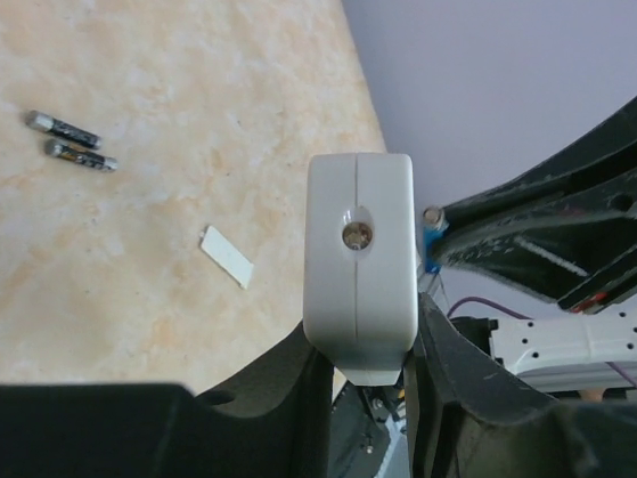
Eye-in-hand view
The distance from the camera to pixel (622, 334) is 50.3 centimeters.
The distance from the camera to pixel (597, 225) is 20.6 centimeters.
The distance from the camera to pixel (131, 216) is 35.7 centimeters.
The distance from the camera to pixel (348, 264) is 8.9 centimeters.
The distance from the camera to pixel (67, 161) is 32.3 centimeters.
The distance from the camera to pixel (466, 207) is 20.7 centimeters.
